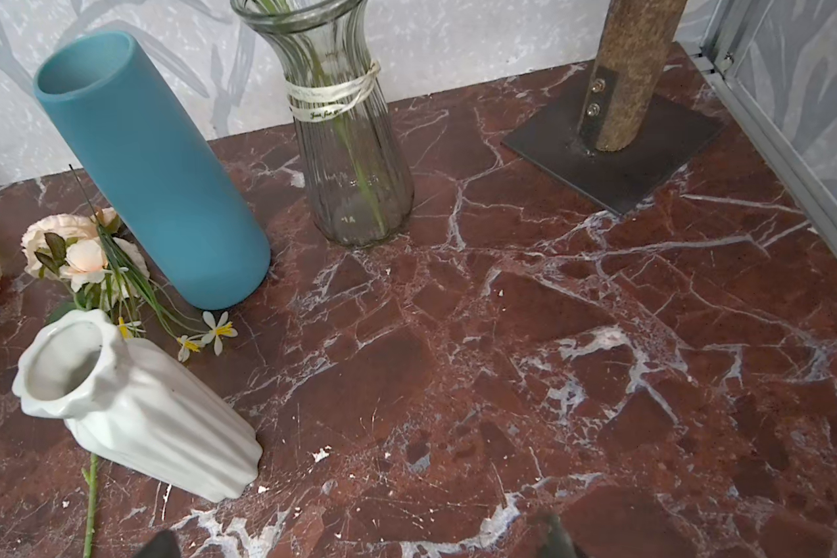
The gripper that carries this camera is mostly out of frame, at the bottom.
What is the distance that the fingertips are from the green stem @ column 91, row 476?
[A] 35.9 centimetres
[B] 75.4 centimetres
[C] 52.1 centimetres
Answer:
[A] 35.9 centimetres
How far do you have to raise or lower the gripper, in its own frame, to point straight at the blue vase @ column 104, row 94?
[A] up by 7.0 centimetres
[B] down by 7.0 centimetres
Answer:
[A] up by 7.0 centimetres
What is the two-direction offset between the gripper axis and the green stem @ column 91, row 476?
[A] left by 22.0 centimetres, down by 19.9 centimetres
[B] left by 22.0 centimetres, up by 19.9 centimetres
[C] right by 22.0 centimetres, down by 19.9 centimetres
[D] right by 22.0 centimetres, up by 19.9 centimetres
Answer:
[A] left by 22.0 centimetres, down by 19.9 centimetres
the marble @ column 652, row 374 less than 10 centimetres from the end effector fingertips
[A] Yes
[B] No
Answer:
[B] No
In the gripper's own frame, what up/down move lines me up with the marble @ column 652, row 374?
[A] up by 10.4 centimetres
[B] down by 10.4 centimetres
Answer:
[B] down by 10.4 centimetres
